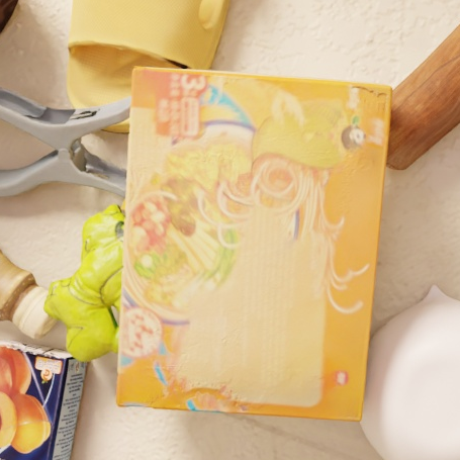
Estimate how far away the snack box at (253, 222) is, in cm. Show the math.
Edge pixels: (249, 74), (249, 414)
Actual size: about 20.3 cm
Apparent size = 414 - 74 = 340 px
Focal length: about 930 px
Distance = focal length * actual size / apparent size = 930 * 20.3 / 340 = 55.5 cm
